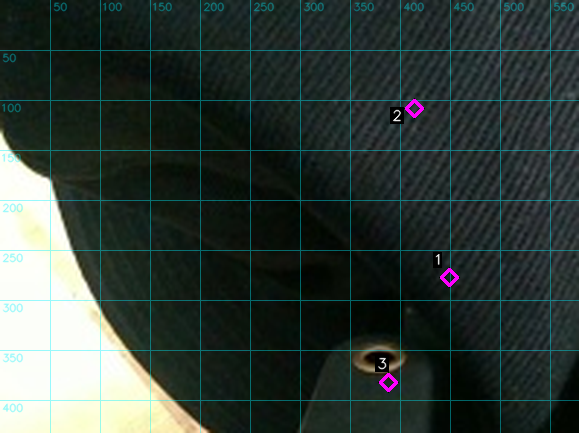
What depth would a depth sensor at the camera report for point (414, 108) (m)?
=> 0.070 metres
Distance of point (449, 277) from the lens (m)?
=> 0.071 metres
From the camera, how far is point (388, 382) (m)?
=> 0.073 metres
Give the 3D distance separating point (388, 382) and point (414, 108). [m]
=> 0.032 metres
